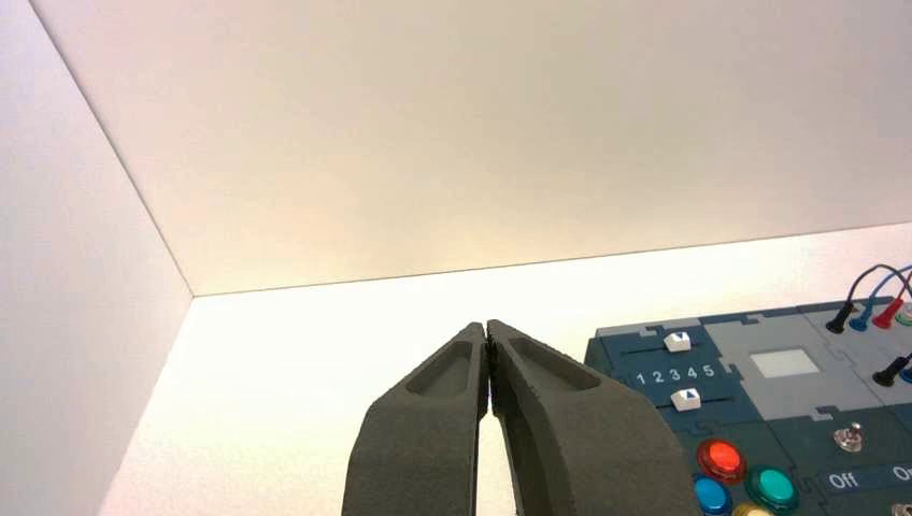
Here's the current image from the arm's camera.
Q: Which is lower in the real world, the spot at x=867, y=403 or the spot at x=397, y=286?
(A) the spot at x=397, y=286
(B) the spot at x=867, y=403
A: (A)
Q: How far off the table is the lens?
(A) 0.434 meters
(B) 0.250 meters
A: (A)
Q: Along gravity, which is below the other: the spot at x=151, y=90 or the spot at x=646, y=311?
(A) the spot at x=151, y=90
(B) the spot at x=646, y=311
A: (B)
